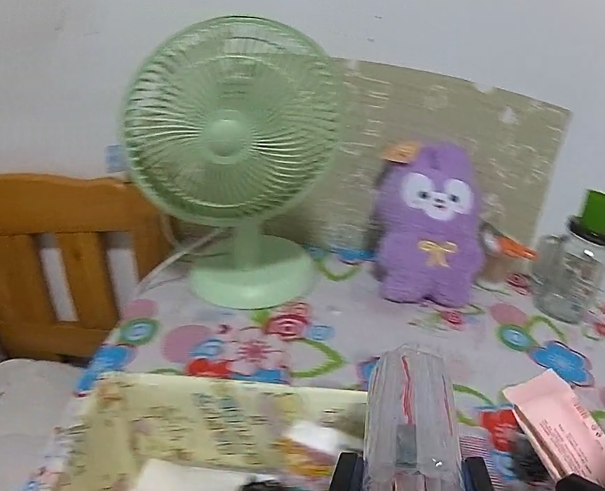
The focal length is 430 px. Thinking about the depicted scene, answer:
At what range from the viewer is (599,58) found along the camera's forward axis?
0.483 m

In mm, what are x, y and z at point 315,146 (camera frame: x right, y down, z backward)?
(9, -95, -406)

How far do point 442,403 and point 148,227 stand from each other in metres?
0.596

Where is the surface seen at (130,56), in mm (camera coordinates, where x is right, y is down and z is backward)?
(-267, -292, -567)

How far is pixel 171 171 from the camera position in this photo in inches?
15.72

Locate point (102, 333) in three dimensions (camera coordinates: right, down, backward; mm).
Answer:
(-387, 138, -747)

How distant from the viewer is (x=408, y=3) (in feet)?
1.661

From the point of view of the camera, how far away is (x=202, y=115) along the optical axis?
0.369 m

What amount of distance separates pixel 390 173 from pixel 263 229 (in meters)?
0.214

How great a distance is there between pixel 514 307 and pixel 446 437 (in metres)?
0.500

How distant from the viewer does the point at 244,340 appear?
450 millimetres

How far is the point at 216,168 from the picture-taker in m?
0.392

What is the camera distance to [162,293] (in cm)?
53.5

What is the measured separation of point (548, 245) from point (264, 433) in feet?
1.520

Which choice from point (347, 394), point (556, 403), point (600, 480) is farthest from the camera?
point (347, 394)

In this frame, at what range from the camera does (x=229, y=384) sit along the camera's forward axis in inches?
10.05

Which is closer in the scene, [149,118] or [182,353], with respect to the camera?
[149,118]

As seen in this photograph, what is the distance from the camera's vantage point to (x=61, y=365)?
0.524 m

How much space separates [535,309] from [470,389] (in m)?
0.223

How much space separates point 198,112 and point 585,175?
1.805ft

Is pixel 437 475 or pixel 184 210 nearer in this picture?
pixel 437 475

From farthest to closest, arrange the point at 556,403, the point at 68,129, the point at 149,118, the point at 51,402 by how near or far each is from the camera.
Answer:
the point at 68,129
the point at 51,402
the point at 149,118
the point at 556,403

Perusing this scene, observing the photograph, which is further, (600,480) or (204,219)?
(204,219)
